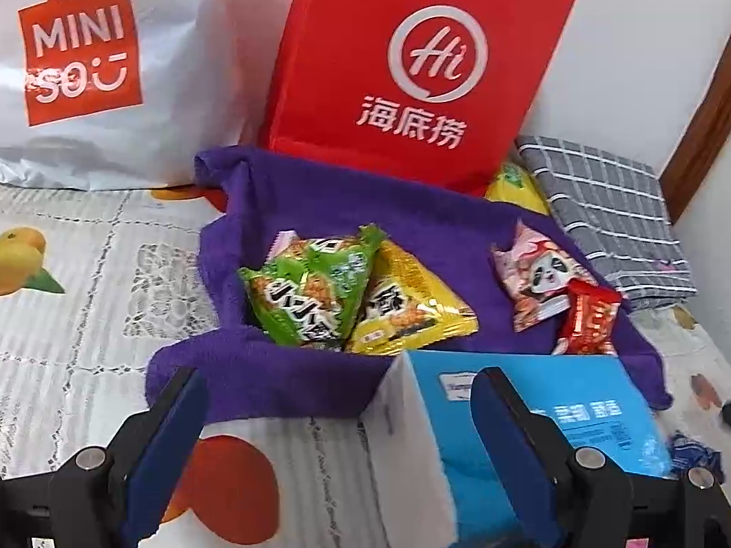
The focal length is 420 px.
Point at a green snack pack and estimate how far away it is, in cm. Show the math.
Location: (306, 294)
Opposite edges: (248, 296), (367, 285)
Apparent size = sqrt((367 - 248)^2 + (296 - 285)^2) = 120 px
Actual size: about 5.9 cm
Distance from the camera = focal length * actual size / apparent size = 420 * 5.9 / 120 = 20.6 cm
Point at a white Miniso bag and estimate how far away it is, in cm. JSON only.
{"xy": [89, 42], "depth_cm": 21.7}
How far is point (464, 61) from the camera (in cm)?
31.1
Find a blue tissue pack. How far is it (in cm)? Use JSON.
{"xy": [444, 505], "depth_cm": 12.6}
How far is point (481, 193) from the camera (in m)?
0.41
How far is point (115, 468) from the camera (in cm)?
6.6
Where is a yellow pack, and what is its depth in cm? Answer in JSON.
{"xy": [410, 310], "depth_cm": 21.1}
